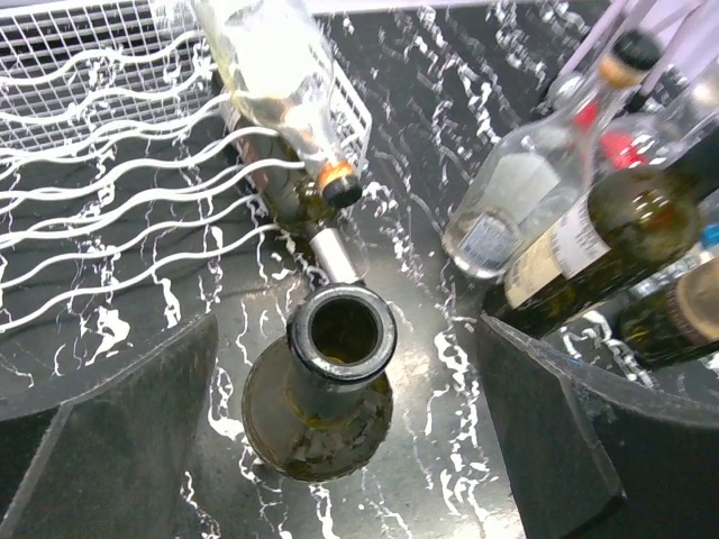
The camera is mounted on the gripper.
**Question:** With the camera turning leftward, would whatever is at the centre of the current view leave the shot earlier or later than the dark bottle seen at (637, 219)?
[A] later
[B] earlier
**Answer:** A

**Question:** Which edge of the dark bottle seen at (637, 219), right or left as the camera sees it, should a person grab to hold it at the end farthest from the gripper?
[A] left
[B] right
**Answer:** B

